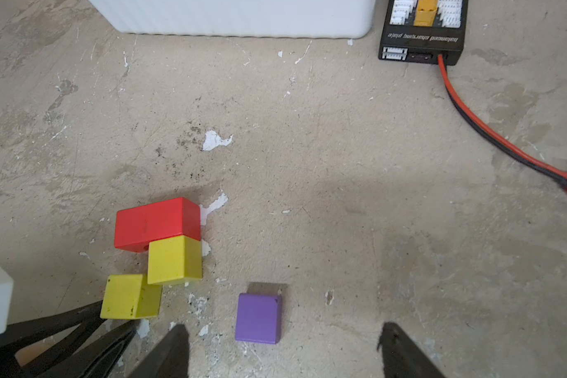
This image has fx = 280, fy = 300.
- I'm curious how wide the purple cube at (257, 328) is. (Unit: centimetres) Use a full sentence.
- The width of the purple cube at (257, 328) is 3.2 cm.
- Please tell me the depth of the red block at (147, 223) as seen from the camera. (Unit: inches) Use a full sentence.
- From where the picture was taken, the red block at (147, 223) is about 8.8 in away.
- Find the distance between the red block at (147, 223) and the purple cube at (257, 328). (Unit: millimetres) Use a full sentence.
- From the red block at (147, 223) to the purple cube at (257, 328) it is 115 mm.
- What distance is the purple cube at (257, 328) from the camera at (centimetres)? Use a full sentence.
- The distance from the camera to the purple cube at (257, 328) is 19.5 cm.
